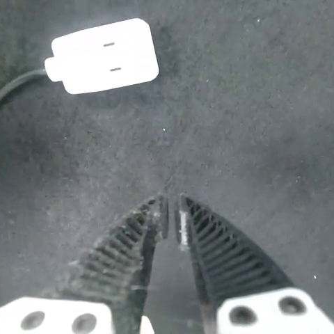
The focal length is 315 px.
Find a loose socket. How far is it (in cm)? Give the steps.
Position in the image: (103, 56)
Edges: (48, 70), (154, 47)
Size in the image = √((154 − 48)² + (70 − 47)²) = 108 px
Real size ≈ 5.6 cm
Depth = focal length × real size / size in the image = 315 × 5.6 / 108 = 16.3 cm
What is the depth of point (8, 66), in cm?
17.4
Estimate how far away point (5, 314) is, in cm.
7.3
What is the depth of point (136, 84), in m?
0.182
